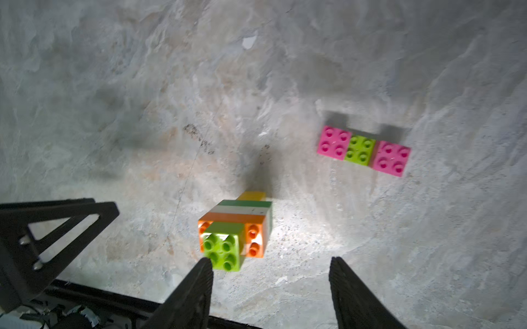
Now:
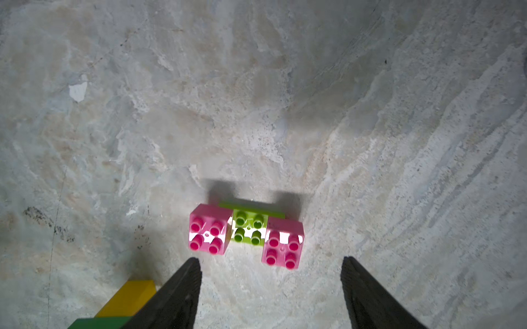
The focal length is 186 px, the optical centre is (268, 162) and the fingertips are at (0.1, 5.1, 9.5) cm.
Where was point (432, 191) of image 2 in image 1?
[515, 133]
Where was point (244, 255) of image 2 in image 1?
[345, 177]
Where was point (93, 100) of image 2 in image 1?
[257, 48]
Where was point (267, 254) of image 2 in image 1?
[379, 161]
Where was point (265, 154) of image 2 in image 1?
[377, 94]
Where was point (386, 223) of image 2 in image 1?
[471, 158]
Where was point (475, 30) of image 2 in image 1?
out of view
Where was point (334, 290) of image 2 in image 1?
[418, 216]
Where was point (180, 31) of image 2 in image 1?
[330, 3]
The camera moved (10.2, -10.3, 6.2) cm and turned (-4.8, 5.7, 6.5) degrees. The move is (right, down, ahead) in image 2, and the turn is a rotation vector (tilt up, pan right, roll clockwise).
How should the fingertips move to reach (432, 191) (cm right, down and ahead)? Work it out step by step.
Match in image 1: (515, 133)
Lens distortion: small
Without the rotation = (515, 133) rotated by (4.8, -5.7, -6.5) degrees = (469, 97)
Parallax in y = 97 - 191 = -94 px
Pixels from centre = 97 - 162 = -65 px
Depth = (focal length · move down - pixels from centre · move ahead) / parallax = (186 · (-10.3) - (-65) · 6.2) / (-94) = (-1915.8 - (-403)) / (-94) = -1512.8 / (-94) = 16.1 cm
Right of the camera = (x - centre x) · depth / focal length = (432 - 268) · 16.1 / 186 = 14.2 cm
Down from the camera = (y - centre y) · depth / focal length = (191 - 162) · 16.1 / 186 = 2.5 cm
Offset = (right, down, depth) - fingertips = (14.2, 2.5, 16.1) - (0.1, 5.1, 9.5) = (14.1, -2.6, 6.6) cm
Is that point where the fingertips would close? no
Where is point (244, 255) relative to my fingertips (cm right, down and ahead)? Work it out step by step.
Match in image 1: (345, 177)
Lens distortion: small
Without the rotation = (345, 177) rotated by (4.8, -5.7, -6.5) degrees = (324, 154)
Parallax in y = 154 - 255 = -101 px
Pixels from centre = 154 - 162 = -8 px
Depth = (focal length · move down - pixels from centre · move ahead) / parallax = (186 · (-10.3) - (-8) · 6.2) / (-101) = (-1915.8 - (-49.6)) / (-101) = -1866.2 / (-101) = 18.5 cm
Right of the camera ≈ -2.4 cm
Down from the camera ≈ 8.7 cm
Offset = (right, down, depth) - fingertips = (-2.4, 8.7, 18.5) - (0.1, 5.1, 9.5) = (-2.5, 3.6, 9.0) cm
Is that point where the fingertips would close? no
